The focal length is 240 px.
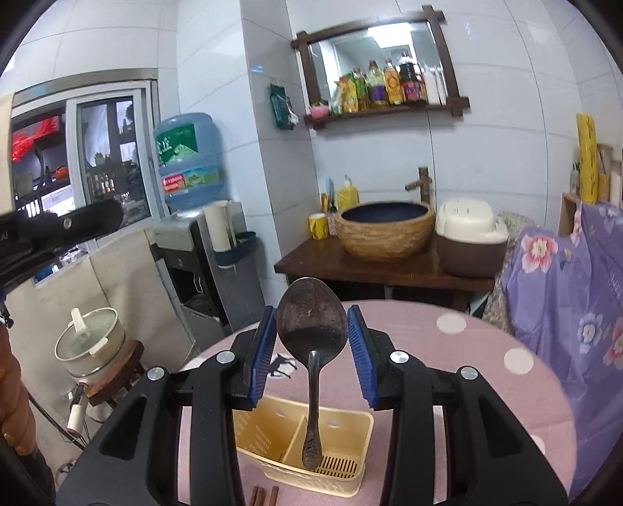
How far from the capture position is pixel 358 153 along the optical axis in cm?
105.3

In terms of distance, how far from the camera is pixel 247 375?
7.0 cm

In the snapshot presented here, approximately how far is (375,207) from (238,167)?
0.60 m

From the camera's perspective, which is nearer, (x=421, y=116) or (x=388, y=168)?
(x=421, y=116)

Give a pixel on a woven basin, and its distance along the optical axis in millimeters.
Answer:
[384, 229], 707 millimeters

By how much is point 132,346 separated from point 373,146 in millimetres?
1198

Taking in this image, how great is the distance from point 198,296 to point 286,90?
1046 mm

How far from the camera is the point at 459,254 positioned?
566 mm

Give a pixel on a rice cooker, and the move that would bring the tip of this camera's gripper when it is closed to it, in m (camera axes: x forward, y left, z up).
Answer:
(467, 241), offset (0.403, -0.405, 0.063)

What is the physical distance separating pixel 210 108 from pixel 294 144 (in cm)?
42.9

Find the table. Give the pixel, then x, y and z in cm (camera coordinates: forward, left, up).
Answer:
(487, 350), at (34.8, -34.4, -19.5)

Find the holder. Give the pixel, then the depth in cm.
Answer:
(272, 436), 23.9 cm

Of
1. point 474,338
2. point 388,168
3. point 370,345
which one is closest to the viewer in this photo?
point 370,345

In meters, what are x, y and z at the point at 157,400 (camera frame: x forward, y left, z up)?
(0.050, 0.046, -0.044)

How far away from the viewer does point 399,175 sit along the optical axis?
39.65 inches

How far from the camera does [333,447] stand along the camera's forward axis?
0.722 ft

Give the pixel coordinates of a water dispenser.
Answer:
[194,241]

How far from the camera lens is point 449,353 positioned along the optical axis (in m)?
0.38

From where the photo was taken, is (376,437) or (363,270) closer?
(376,437)

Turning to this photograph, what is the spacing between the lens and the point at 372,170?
1.06m

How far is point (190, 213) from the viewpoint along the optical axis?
2.758ft

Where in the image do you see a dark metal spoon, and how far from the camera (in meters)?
(312, 322), 0.115 meters

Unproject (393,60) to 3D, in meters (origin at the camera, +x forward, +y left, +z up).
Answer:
(0.769, -0.364, 0.856)
